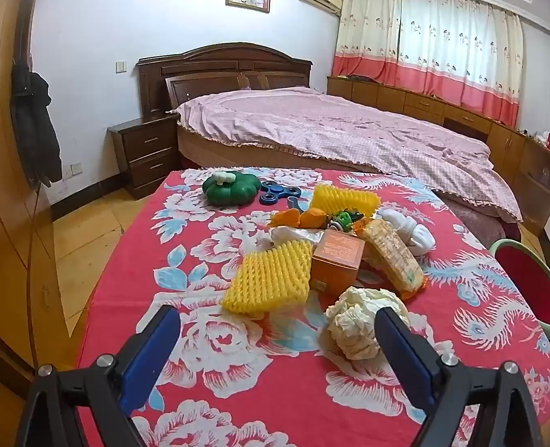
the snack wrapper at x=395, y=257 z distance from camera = 9.1 inches
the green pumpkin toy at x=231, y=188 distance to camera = 14.7 inches
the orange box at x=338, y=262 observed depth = 8.5 inches
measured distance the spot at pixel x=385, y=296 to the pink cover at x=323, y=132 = 37.8 inches
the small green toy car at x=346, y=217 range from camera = 10.8 inches
